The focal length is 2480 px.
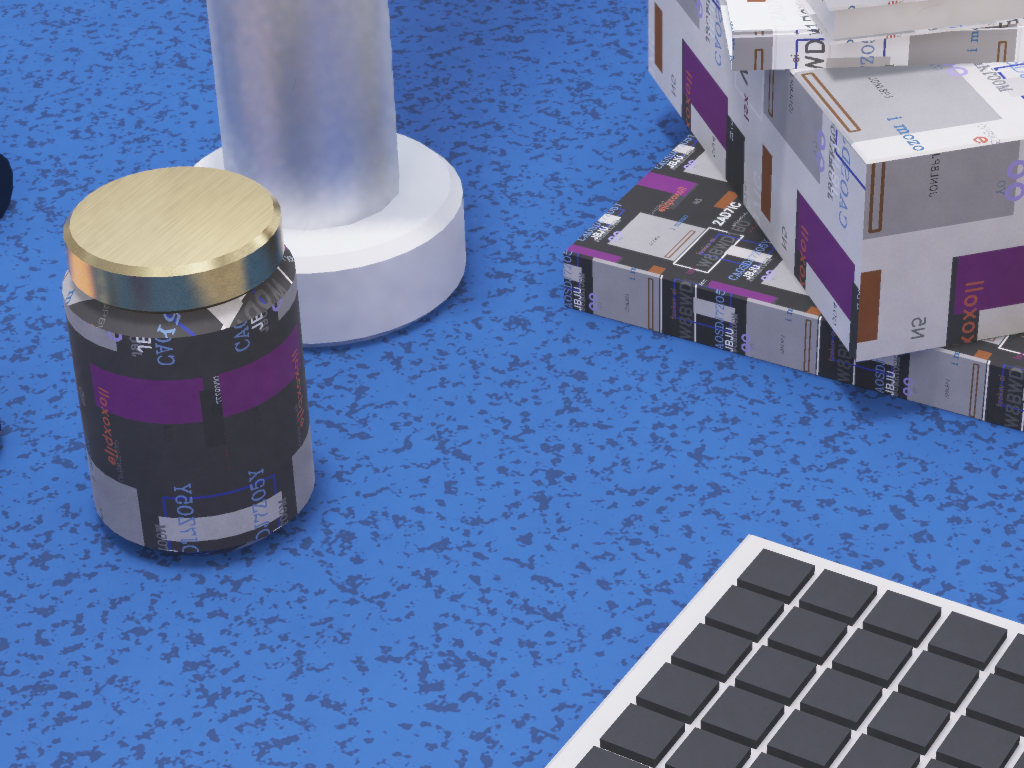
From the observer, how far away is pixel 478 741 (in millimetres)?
660

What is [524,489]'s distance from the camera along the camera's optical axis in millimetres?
754

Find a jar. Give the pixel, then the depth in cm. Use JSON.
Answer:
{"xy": [188, 359], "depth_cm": 68.7}

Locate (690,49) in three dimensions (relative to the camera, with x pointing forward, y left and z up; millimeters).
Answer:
(879, -63, 118)

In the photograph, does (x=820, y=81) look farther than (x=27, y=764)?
Yes

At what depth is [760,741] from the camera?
24.97 inches

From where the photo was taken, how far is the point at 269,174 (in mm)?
811

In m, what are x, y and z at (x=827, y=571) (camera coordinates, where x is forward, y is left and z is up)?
(0.689, -0.087, -0.052)

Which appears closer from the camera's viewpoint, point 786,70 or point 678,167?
point 786,70

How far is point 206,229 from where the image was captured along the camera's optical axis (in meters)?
0.692

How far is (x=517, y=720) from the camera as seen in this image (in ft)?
2.186

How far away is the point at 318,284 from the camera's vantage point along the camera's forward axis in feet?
2.649

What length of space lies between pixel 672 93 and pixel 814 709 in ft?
1.083

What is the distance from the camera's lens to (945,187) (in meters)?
0.739

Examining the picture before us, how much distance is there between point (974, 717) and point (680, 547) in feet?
0.390

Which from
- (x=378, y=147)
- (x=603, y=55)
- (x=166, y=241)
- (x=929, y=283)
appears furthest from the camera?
(x=603, y=55)

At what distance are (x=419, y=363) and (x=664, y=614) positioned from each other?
15.3 centimetres

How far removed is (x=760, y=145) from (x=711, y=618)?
8.15 inches
